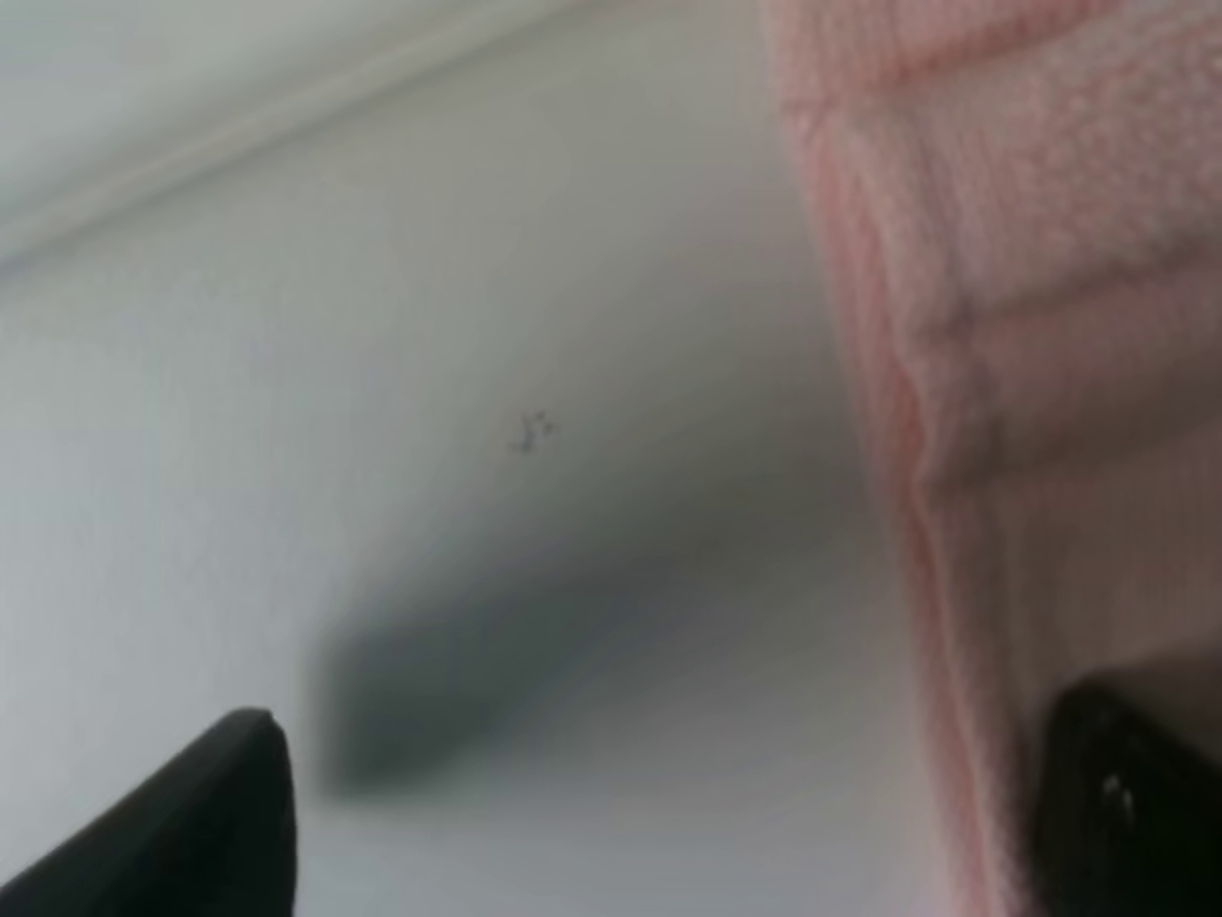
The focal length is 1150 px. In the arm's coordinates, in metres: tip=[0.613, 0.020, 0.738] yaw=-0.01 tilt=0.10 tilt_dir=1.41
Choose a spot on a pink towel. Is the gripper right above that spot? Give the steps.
Pink towel: at (1012, 157)
Spot straight below the gripper: (650, 721)
Offset right in the image ≈ 0.032 m
Offset up in the image ≈ 0.060 m
Image right, in the arm's axes = (cos(yaw), sin(yaw)) = (cos(-0.01), sin(-0.01)) = (1.000, -0.010)
Image up, in the arm's axes = (-sin(yaw), cos(yaw)) = (0.010, 1.000)
Move = offset right × image right + offset up × image up = 0.032 × (1.000, -0.010) + 0.060 × (0.010, 1.000) = (0.033, 0.060) m
Goal = tip + move = (0.613, 0.020) + (0.033, 0.060) = (0.646, 0.080) m
Length of the move = √(0.033² + 0.060²) = 0.068 m
Lined up (within 0.02 m)? 0.068 ≥ 0.02, so no
